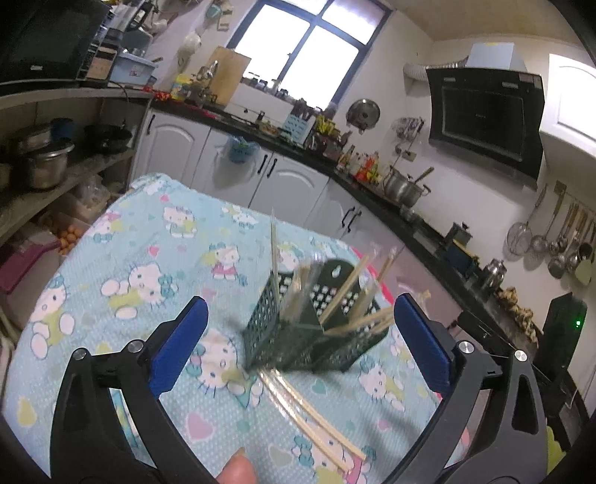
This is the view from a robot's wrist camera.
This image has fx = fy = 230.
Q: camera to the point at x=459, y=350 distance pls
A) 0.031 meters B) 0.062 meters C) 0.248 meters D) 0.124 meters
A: B)
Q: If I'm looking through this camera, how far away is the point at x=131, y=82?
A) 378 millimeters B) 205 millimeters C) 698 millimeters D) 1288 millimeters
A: C)
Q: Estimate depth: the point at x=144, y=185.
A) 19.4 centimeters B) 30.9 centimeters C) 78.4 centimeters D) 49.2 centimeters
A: D)
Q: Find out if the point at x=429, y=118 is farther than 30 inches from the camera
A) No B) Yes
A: B)
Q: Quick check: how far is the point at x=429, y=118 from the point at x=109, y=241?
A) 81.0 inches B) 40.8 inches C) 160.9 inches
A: A)
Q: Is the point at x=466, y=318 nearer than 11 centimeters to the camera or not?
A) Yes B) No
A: B)
